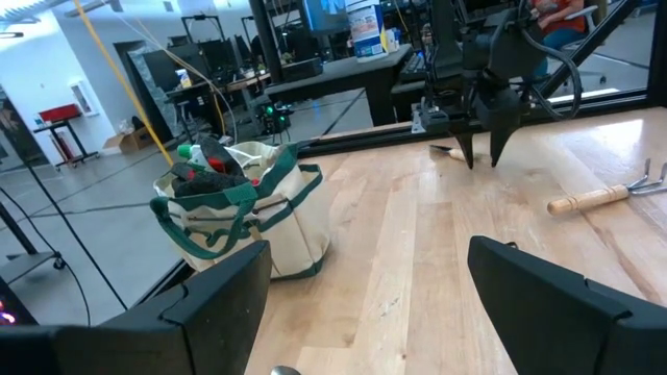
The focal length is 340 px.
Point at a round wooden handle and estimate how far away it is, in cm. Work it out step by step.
Pixel: (585, 201)
Opposite edges: (547, 209), (627, 190)
Size in pixels = √((627 - 547)² + (209 - 190)²) = 82 px
True size ≈ 9.5 cm
Distance = focal length · true size / size in pixels = 340 · 9.5 / 82 = 39.4 cm
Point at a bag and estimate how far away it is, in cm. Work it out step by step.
Pixel: (274, 211)
Opposite edges: (152, 209), (327, 209)
Size in pixels = 327 - 152 = 175 px
True size ≈ 18.3 cm
Distance = focal length · true size / size in pixels = 340 · 18.3 / 175 = 35.6 cm
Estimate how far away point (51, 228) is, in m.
3.510
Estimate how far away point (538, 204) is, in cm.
41.6
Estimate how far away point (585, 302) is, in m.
0.063
